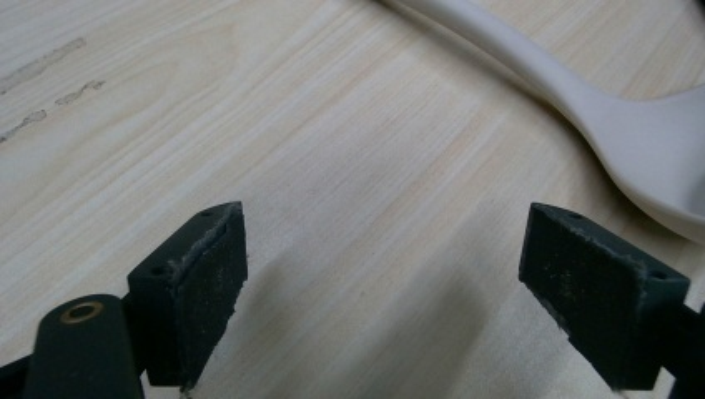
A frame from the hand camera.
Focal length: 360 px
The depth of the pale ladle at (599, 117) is 0.146 metres.
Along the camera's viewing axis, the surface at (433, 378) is 0.106 metres out.
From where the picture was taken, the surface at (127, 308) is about 0.063 metres away.
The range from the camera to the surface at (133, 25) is 0.158 metres.
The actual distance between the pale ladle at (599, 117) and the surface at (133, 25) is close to 0.203 metres.
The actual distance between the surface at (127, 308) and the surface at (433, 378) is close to 0.084 metres.
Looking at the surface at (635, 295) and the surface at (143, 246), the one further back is the surface at (143, 246).
